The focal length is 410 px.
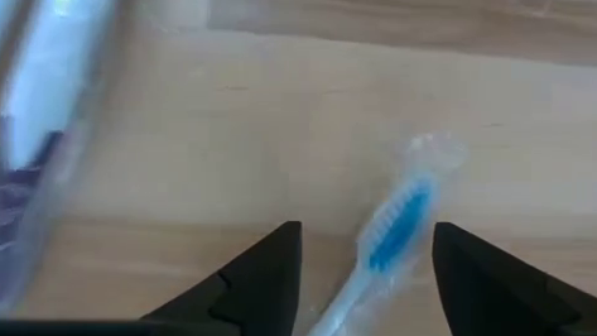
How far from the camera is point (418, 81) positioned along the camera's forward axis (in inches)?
4.55

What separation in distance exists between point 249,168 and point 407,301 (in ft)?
0.204

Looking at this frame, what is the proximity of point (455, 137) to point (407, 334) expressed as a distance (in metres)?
0.062

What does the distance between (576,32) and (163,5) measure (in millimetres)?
119

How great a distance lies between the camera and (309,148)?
11.6cm

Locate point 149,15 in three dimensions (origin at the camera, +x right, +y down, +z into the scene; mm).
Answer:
(-39, -40, 110)

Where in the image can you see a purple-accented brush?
(5, 180)

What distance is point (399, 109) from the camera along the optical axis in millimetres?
116

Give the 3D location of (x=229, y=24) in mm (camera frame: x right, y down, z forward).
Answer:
(-18, -38, 111)

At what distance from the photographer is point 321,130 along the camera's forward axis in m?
0.116

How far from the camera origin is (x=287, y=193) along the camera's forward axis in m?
0.117

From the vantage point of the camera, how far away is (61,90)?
0.343ft

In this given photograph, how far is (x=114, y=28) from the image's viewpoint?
108mm

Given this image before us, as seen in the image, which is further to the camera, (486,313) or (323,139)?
(323,139)

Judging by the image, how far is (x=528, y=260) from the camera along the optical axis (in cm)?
12.4

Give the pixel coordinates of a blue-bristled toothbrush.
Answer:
[386,236]

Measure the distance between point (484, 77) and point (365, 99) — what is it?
36 millimetres

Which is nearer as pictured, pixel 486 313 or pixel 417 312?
pixel 486 313

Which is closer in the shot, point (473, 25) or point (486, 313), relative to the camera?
point (486, 313)
